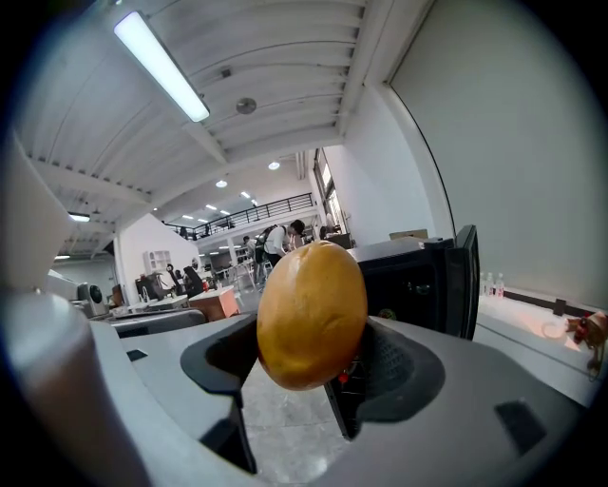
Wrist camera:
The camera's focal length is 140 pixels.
So how far away from us is the point at <183, 187> in this picture, in metres? -> Roughly 2.08 meters from the viewpoint.
Would the point at <256, 161> be farther from the viewpoint than the orange fruit? -> Yes
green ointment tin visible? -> No
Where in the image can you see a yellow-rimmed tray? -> I'd need a view that shows the yellow-rimmed tray, and this one doesn't.
